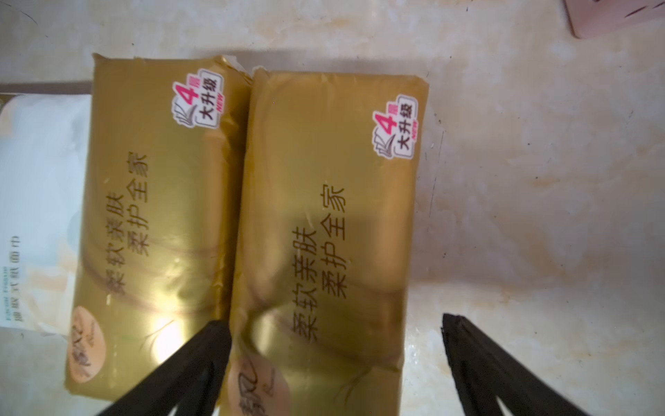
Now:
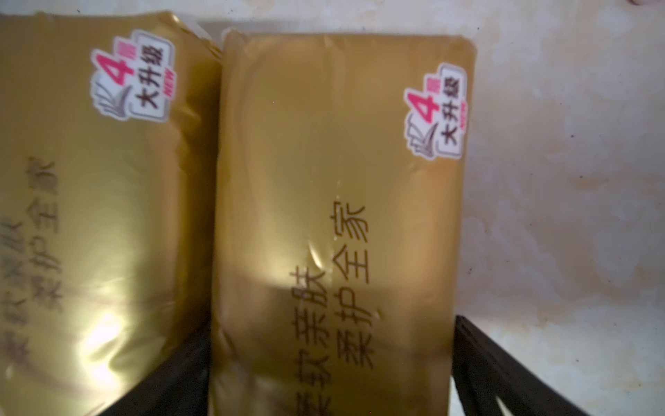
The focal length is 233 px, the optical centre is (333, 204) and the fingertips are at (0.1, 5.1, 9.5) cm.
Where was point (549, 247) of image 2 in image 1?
[510, 236]
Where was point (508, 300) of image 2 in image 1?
[476, 280]
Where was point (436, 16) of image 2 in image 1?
[417, 47]
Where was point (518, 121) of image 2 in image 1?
[483, 131]
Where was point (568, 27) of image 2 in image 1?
[525, 57]
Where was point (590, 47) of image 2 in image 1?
[542, 72]
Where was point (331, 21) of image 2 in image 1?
[332, 51]
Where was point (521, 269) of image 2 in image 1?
[487, 254]
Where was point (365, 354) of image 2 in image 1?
[341, 288]
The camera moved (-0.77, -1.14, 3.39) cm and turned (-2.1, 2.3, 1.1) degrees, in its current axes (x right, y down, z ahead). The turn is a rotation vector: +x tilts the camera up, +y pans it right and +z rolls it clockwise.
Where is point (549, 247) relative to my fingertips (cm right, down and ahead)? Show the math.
In image 1: (510, 236)
Lens distortion: small
With the camera's turn undone = (510, 236) rotated by (2.1, -2.3, -1.1) degrees = (495, 223)
Shift in x = 495 - 549 = -54 px
Pixels from centre = 495 - 333 = 162 px
Depth = (focal length * move right - pixels from centre * move ahead) / shift = (233 * (-0.77) - 162 * 3.39) / (-54) = (-179.41 - 549.18) / (-54) = -728.59 / (-54) = 13.5 cm
Right of the camera ≈ 12.5 cm
Down from the camera ≈ 2.3 cm
From the fingertips = (right, down, depth) - fingertips = (12.5, 2.3, 13.5) - (0.1, 5.1, 9.5) = (12.4, -2.8, 4.0) cm
Between the fingers? no
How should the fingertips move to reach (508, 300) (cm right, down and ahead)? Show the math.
In image 1: (476, 280)
Lens distortion: small
With the camera's turn undone = (476, 280) rotated by (2.1, -2.3, -1.1) degrees = (463, 266)
Shift in x = 463 - 508 = -45 px
Pixels from centre = 463 - 333 = 130 px
Depth = (focal length * move right - pixels from centre * move ahead) / shift = (233 * (-0.77) - 130 * 3.39) / (-45) = (-179.41 - 440.7) / (-45) = -620.11 / (-45) = 13.8 cm
Right of the camera ≈ 10.4 cm
Down from the camera ≈ 5.3 cm
From the fingertips = (right, down, depth) - fingertips = (10.4, 5.3, 13.8) - (0.1, 5.1, 9.5) = (10.3, 0.2, 4.3) cm
Between the fingers? no
